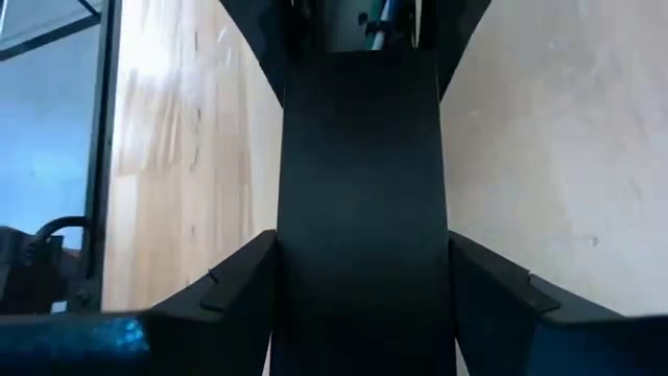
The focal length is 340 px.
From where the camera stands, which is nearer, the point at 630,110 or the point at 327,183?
the point at 327,183

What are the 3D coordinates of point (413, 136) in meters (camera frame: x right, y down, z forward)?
(0.023, -0.014, 0.094)

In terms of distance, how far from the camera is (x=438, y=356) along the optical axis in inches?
3.11

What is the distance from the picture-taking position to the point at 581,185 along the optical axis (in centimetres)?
13.0

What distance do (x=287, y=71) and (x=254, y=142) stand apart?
0.088 meters

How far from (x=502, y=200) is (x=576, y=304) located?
0.267 ft

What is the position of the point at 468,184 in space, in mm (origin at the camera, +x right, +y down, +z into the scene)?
(59, -1, 144)

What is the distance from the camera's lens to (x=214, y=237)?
17.6cm

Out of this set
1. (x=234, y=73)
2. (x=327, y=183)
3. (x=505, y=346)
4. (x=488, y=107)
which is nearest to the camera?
(x=505, y=346)

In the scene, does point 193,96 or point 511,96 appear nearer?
point 511,96

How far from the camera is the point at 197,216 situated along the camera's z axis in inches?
7.24

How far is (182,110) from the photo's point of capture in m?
0.212

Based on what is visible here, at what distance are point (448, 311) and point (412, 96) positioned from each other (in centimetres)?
5.9

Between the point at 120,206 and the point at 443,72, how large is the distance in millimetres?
197

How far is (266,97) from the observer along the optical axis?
193 millimetres

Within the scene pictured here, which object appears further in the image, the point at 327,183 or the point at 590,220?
the point at 590,220

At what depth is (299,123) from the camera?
99 millimetres

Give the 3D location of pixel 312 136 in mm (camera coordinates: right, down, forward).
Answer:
(-5, -15, 97)

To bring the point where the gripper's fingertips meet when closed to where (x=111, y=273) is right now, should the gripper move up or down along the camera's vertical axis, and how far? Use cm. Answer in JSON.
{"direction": "down", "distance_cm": 2.9}

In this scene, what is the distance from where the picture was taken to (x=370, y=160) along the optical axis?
9.3 cm

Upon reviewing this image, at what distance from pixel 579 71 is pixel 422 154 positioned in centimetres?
10.3

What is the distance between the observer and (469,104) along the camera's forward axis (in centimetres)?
15.5

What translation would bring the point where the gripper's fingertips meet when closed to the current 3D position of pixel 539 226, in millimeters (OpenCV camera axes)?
(70, -3, 21)

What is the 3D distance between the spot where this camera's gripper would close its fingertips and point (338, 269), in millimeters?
25

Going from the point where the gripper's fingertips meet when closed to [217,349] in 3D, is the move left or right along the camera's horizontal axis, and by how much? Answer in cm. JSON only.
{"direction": "left", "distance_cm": 2.8}

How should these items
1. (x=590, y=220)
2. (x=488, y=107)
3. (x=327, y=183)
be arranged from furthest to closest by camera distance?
(x=488, y=107)
(x=590, y=220)
(x=327, y=183)
